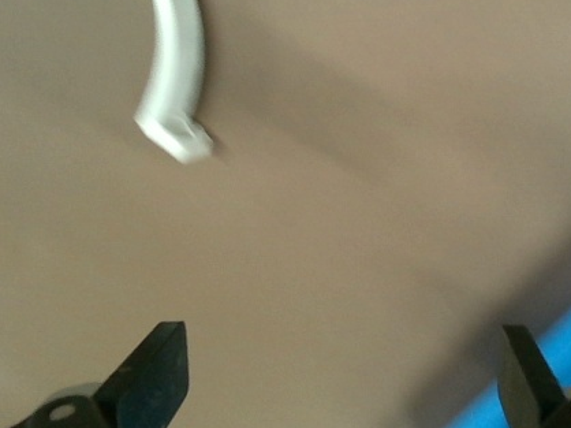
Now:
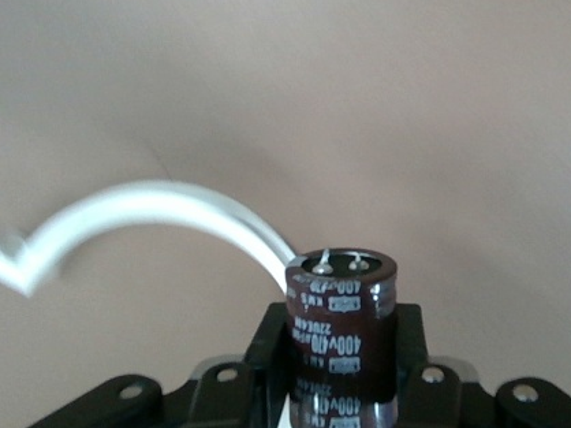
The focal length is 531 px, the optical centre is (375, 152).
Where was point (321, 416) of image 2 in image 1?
moved
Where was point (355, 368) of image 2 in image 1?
moved
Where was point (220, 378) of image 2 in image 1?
on the gripper
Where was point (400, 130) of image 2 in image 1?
out of view
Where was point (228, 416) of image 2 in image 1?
on the gripper
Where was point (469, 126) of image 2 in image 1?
out of view
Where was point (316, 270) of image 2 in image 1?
moved
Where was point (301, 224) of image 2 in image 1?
out of view
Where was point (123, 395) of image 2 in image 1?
on the gripper
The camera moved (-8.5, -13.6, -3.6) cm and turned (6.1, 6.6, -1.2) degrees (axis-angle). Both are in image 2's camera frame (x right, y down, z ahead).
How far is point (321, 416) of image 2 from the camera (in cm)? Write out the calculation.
Match in image 1: it moved, so can't triangulate
Estimated depth ≈ 13.1 cm
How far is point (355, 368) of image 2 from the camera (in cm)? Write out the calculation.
Match in image 1: it moved, so can't triangulate
Estimated depth ≈ 12.9 cm
